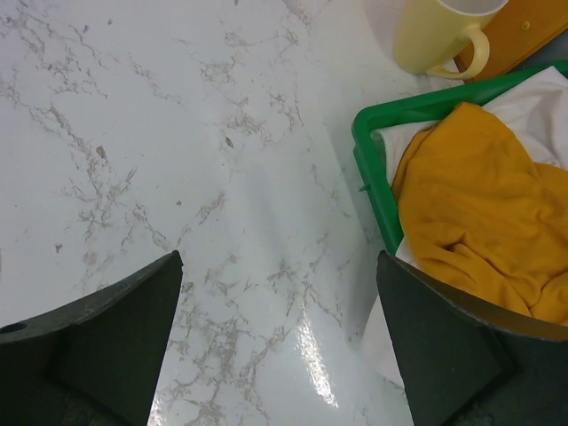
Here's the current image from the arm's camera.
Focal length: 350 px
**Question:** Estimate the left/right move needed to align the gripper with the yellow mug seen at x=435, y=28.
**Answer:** Estimate: 14.3 centimeters to the right.

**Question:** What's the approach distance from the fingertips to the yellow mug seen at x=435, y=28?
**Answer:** 25.0 centimeters forward.

